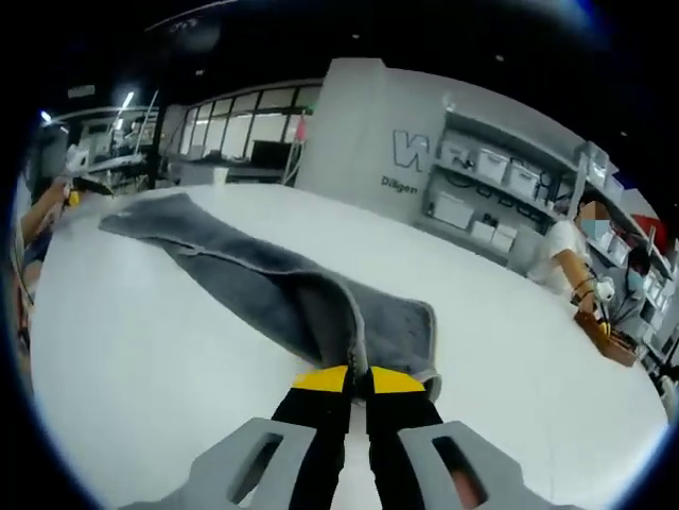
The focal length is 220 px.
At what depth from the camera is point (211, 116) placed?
4161 mm

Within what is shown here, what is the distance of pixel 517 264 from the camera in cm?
113.7

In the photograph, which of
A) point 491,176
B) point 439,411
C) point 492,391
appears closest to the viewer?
point 439,411

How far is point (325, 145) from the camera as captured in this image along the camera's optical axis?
2629 mm

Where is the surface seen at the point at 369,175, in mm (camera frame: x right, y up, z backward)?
(229, 1115, -2635)

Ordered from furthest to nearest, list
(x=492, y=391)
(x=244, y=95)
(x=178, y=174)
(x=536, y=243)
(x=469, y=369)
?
1. (x=244, y=95)
2. (x=178, y=174)
3. (x=536, y=243)
4. (x=469, y=369)
5. (x=492, y=391)

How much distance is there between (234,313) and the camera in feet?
0.705

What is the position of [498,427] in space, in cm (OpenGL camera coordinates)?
(14.6, -16.2, -14.3)

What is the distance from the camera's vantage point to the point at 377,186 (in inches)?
104.17

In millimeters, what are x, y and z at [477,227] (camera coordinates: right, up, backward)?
(1273, 379, -1985)

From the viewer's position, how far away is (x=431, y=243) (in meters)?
0.788

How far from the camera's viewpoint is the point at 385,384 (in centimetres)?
9.0

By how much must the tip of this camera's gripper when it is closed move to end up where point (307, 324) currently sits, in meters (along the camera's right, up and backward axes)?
(-0.056, -0.004, -0.090)

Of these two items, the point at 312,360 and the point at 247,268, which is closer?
the point at 312,360

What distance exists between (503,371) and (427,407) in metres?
0.248

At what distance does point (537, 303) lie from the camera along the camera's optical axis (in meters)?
0.534

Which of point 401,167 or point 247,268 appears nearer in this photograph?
point 247,268

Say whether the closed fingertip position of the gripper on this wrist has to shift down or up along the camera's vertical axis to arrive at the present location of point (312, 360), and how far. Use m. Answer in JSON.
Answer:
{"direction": "down", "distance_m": 0.031}

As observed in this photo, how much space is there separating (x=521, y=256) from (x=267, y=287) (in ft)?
4.745

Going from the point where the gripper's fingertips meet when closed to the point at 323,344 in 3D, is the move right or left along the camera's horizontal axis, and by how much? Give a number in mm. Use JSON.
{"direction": "left", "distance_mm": 37}

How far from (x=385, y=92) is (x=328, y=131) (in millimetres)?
919

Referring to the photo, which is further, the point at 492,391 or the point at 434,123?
the point at 434,123

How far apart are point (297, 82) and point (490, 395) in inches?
177.91

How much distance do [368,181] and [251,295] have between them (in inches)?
105.40

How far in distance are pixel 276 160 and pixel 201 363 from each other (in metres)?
3.872

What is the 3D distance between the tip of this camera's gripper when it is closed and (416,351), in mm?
115

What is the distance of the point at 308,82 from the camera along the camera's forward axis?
9.412 ft
